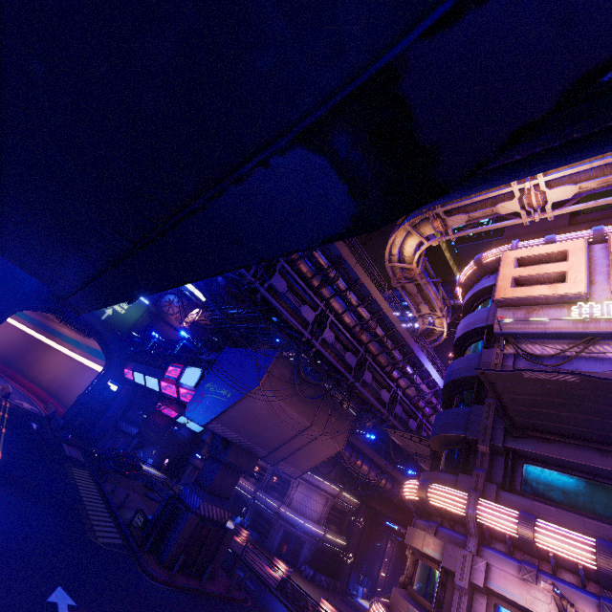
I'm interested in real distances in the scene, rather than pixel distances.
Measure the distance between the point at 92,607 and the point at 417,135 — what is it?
18.7 m

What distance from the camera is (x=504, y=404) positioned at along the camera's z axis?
37.8 ft

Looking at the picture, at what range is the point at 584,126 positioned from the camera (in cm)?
134

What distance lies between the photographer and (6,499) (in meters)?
16.0

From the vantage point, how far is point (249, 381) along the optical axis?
20531 millimetres

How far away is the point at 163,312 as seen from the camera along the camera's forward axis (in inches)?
1820

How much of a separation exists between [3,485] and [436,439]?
23978 millimetres

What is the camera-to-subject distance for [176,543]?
18328 mm

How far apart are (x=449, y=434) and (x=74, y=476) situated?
28623mm

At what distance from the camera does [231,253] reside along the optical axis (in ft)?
2.11

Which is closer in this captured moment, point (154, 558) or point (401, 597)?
point (401, 597)

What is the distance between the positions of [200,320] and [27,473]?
33.1 meters

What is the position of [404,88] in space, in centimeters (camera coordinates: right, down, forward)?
(10, -22, 31)

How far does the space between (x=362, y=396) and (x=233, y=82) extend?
2376 cm

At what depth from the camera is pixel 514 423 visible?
39.7ft

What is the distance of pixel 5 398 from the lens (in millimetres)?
37594

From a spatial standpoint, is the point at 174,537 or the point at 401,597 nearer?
the point at 401,597

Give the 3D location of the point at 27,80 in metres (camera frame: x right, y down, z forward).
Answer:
(-0.54, -0.44, 0.60)

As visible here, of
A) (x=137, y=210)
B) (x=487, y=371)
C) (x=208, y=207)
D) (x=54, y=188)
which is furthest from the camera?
(x=487, y=371)

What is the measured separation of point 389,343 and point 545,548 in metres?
14.0

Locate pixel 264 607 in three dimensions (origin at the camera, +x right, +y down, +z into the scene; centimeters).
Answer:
(-277, 2009, 2038)

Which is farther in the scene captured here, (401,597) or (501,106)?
(401,597)

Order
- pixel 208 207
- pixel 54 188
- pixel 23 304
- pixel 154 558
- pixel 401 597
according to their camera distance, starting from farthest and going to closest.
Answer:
pixel 23 304, pixel 154 558, pixel 401 597, pixel 54 188, pixel 208 207
